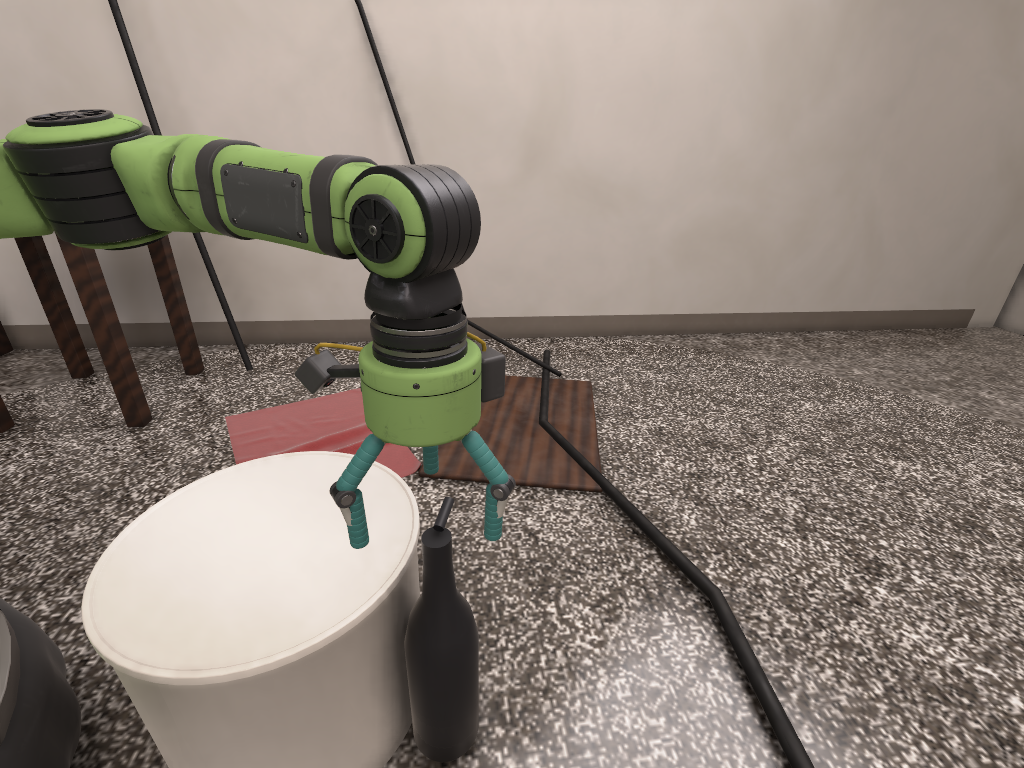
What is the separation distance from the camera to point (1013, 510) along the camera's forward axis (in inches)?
35.51

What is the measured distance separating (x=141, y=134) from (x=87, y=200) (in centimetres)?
6.3

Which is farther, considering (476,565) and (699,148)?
(699,148)

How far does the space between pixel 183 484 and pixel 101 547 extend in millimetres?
163

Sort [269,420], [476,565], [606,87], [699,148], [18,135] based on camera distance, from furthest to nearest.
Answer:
[699,148], [606,87], [269,420], [476,565], [18,135]

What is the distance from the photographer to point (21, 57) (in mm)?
1155

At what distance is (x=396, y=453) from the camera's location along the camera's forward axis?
101.0 centimetres

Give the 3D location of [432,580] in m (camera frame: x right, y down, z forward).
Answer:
(-0.069, 0.171, 0.417)

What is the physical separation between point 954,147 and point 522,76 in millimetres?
1458

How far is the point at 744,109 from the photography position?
4.718 feet

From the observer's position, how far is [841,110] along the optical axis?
1479mm

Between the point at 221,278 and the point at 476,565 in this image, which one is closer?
the point at 476,565

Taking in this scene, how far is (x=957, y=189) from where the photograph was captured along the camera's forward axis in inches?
64.88

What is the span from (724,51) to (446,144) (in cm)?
83.4

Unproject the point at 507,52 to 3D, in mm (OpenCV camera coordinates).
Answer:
(-12, -893, 1291)

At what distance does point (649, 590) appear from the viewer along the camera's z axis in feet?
2.334

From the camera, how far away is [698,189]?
1.522 meters

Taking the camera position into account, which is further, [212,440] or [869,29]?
[869,29]

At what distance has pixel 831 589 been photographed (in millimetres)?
723

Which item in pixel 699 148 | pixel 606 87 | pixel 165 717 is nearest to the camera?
pixel 165 717

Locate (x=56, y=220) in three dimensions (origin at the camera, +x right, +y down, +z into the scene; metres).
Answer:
(-0.335, -0.120, 0.352)

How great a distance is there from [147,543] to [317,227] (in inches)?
14.49

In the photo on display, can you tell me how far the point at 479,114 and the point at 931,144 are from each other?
148.0cm
